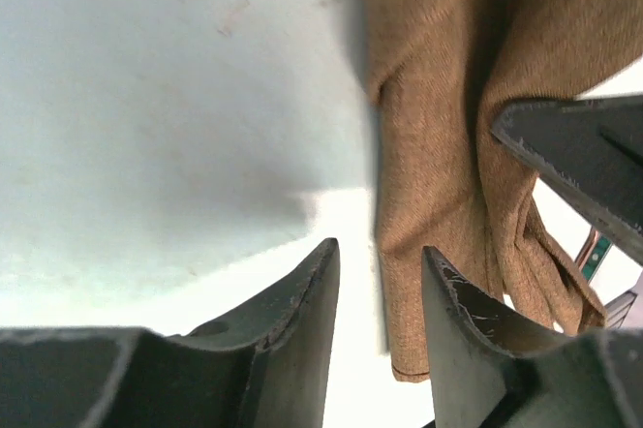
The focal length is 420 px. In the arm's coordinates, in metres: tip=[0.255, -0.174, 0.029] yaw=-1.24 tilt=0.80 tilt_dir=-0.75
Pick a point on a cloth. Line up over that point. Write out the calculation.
Cloth: at (488, 37)
Where the gripper would land: (339, 226)
Offset right in the picture ≈ 0.058 m
Offset up in the picture ≈ 0.066 m
Picture right, in the arm's axes = (cos(yaw), sin(yaw)) = (cos(-1.24), sin(-1.24)) = (0.325, -0.946)
Picture up, in the arm's axes = (-sin(yaw), cos(yaw)) = (0.946, 0.325)
Move = offset right * picture right + offset up * picture up = 0.058 * (0.325, -0.946) + 0.066 * (0.946, 0.325) = (0.081, -0.033) m
Goal = tip + move = (0.255, -0.174) + (0.081, -0.033) = (0.336, -0.207) m
Length of the move = sqrt(0.081^2 + (-0.033)^2) = 0.087 m
Lined up to begin with (within 0.02 m)? 0.087 >= 0.02, so no
